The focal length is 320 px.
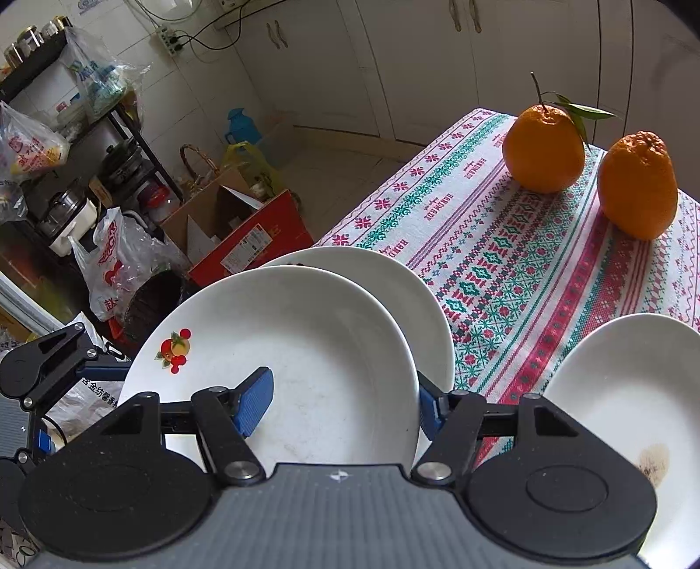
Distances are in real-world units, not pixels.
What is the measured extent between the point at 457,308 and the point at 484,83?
0.887m

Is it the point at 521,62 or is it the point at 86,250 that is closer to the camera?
the point at 521,62

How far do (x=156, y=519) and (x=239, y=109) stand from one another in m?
1.627

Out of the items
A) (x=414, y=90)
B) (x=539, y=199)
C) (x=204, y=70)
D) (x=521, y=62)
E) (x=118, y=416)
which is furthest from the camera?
(x=204, y=70)

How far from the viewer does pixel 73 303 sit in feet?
3.234

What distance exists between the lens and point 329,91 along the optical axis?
1.173 m

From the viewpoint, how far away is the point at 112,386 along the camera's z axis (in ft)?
2.065

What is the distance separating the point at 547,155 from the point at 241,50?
1.655m

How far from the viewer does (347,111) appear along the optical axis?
1216 mm

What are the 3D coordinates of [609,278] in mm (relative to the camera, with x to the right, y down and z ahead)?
(206, -17, 185)

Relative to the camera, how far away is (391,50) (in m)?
0.831

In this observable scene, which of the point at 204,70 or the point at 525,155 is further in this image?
the point at 204,70

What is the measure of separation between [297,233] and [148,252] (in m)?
0.546

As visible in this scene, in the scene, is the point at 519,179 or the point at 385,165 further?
the point at 385,165

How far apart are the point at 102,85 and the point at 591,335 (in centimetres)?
125.9

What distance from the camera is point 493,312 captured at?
20.4 cm

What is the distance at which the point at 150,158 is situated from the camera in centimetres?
102.1

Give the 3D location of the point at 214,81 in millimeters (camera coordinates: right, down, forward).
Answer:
(-618, -1092, 1268)

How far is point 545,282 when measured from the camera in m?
0.202

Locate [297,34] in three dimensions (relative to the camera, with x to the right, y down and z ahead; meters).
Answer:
(-0.165, -1.059, 0.972)

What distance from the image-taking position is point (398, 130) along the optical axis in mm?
1127

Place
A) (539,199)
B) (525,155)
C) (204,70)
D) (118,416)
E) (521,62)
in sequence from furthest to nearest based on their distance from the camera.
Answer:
1. (204,70)
2. (521,62)
3. (539,199)
4. (525,155)
5. (118,416)

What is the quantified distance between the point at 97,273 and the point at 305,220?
2.693ft
